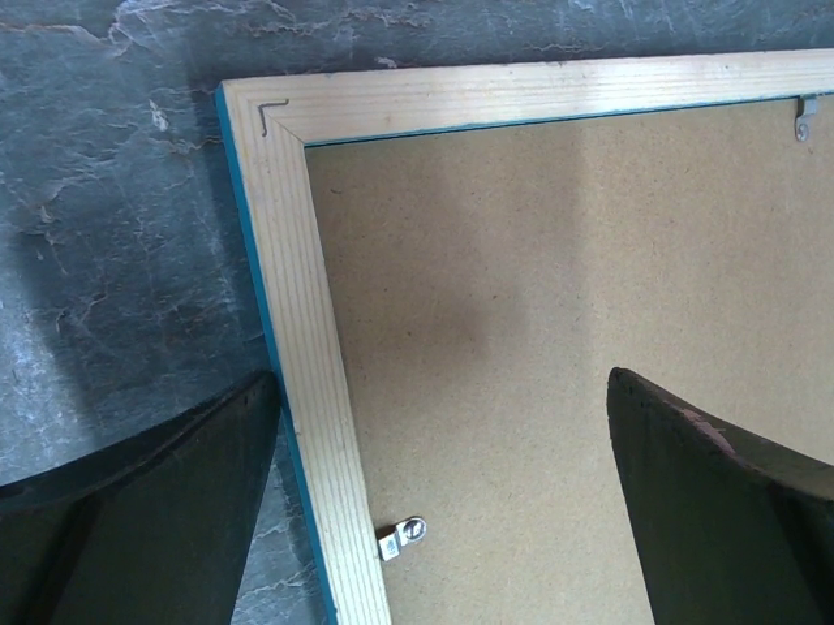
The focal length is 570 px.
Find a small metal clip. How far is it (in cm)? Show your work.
Position in the image: (404, 534)
Edges: (379, 548), (425, 526)
Size in pixels = sqrt((425 - 379)^2 + (548 - 526)^2) = 51 px
Physical size ≈ 1.6 cm
Distance = focal length * physical size / size in pixels = 570 * 1.6 / 51 = 17.9 cm
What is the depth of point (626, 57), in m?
0.170
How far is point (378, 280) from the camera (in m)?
0.156
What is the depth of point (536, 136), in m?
0.168
